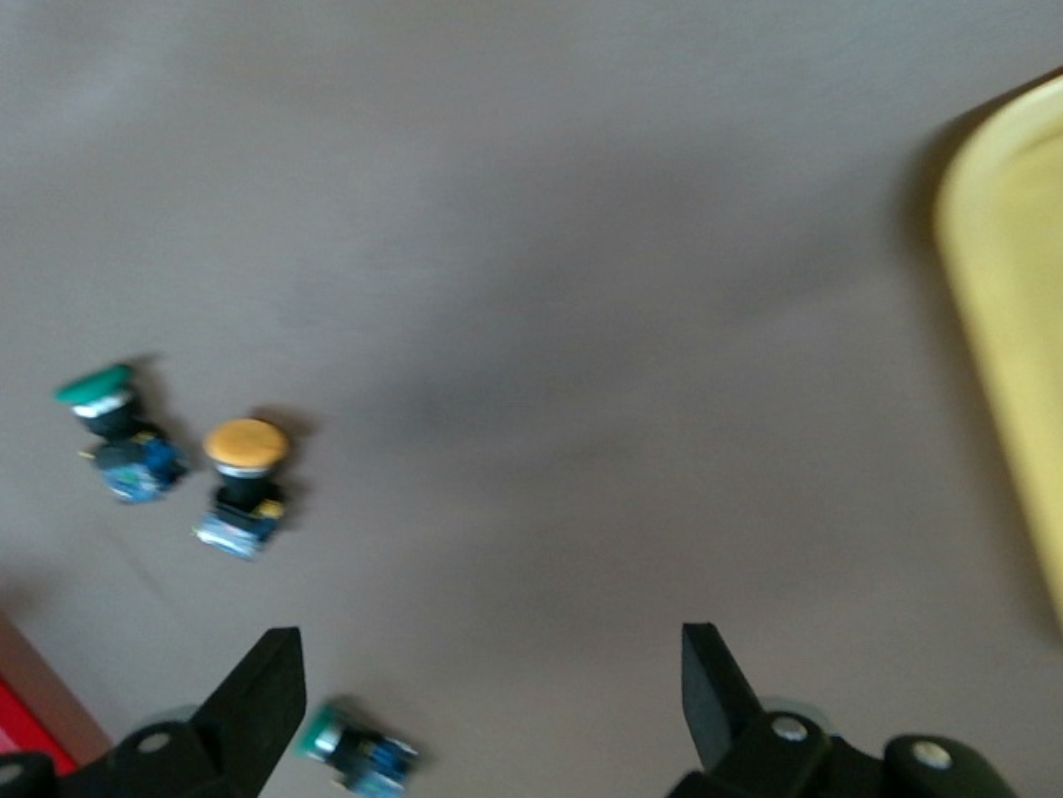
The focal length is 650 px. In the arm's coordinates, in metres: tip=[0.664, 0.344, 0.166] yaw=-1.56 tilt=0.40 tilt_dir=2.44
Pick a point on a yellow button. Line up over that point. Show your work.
Yellow button: pixel (244, 441)
Spot straight below the gripper: (601, 390)
Error right in the picture ≈ -0.188 m
Error up in the picture ≈ -0.038 m
Picture right, in the arm's axes = (cos(yaw), sin(yaw)) = (cos(-1.56), sin(-1.56)) = (0.011, -1.000)
Picture up, in the arm's axes = (-sin(yaw), cos(yaw)) = (1.000, 0.011)
Move = error right · picture right + error up · picture up = -0.188 · (0.011, -1.000) + (-0.038) · (1.000, 0.011) = (-0.040, 0.188) m
Target = tip + move = (0.664, 0.344) + (-0.040, 0.188) = (0.624, 0.532) m
Length of the move = √((-0.040)² + 0.188²) = 0.192 m
Lined up already (within 0.02 m)? 0.192 ≥ 0.02, so no
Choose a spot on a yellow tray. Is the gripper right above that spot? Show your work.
Yellow tray: pixel (1002, 190)
Spot straight below the gripper: (601, 390)
Error right in the picture ≈ 0.147 m
Error up in the picture ≈ 0.096 m
Picture right, in the arm's axes = (cos(yaw), sin(yaw)) = (cos(-1.56), sin(-1.56)) = (0.011, -1.000)
Picture up, in the arm's axes = (-sin(yaw), cos(yaw)) = (1.000, 0.011)
Move = error right · picture right + error up · picture up = 0.147 · (0.011, -1.000) + 0.096 · (1.000, 0.011) = (0.098, -0.146) m
Target = tip + move = (0.664, 0.344) + (0.098, -0.146) = (0.762, 0.198) m
Length of the move = √(0.098² + (-0.146)²) = 0.176 m
Lined up (within 0.02 m)? 0.176 ≥ 0.02, so no
